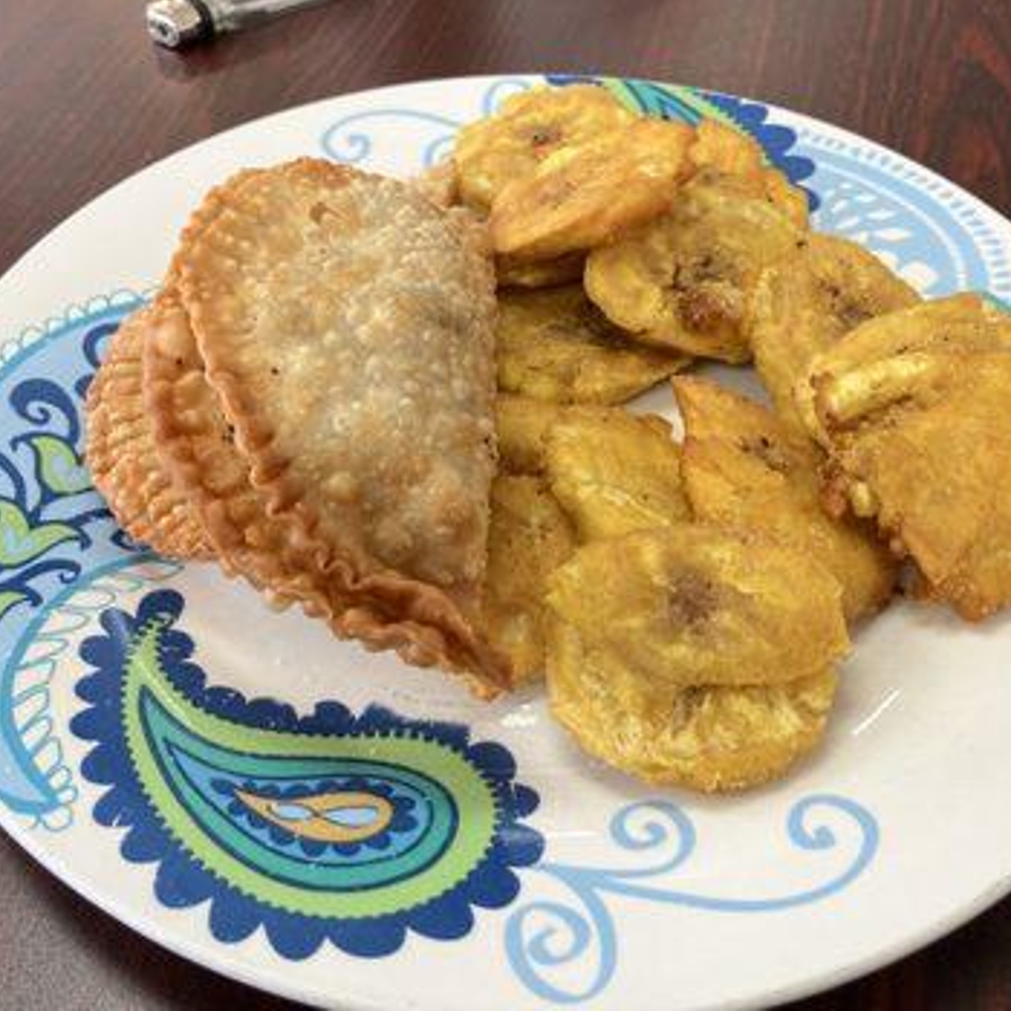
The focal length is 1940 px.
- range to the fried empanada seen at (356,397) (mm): 390
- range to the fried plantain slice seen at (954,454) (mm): 372
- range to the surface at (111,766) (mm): 352
